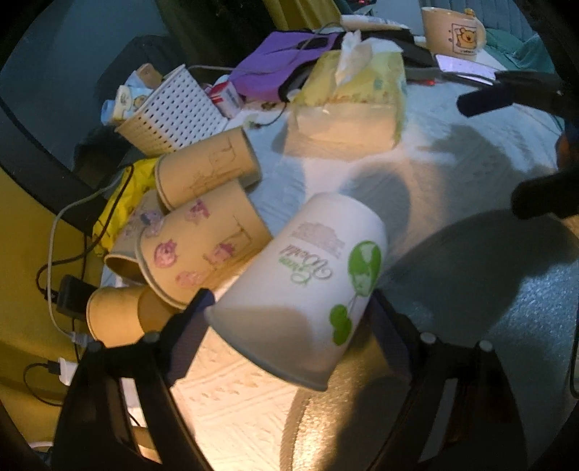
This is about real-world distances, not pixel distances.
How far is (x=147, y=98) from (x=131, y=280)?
8.41 inches

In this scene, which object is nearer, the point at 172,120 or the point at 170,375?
the point at 170,375

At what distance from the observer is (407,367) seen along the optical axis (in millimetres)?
62

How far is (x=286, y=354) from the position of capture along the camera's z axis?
2.83 inches

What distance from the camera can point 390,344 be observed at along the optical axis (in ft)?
0.265

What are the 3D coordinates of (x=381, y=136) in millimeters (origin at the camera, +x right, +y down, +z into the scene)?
(77, -80, 158)

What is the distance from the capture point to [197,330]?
0.092 m

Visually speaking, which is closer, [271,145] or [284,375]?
[284,375]

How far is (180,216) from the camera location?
0.442ft

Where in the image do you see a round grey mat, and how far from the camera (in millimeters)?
(456,290), 103 millimeters

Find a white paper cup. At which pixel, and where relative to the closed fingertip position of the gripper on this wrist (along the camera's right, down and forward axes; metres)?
(304, 286), offset (0.007, -0.015, -0.045)

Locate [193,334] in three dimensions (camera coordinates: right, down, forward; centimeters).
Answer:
(-4.3, 4.5, 8.7)

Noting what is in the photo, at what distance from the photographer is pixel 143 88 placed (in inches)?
7.36

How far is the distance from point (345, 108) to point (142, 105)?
0.689 feet

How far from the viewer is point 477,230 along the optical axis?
0.111m

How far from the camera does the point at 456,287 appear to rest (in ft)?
0.340

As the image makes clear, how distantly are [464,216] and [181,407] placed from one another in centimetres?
27.1

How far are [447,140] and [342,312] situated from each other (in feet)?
0.592

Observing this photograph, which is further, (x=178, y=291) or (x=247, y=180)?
(x=247, y=180)
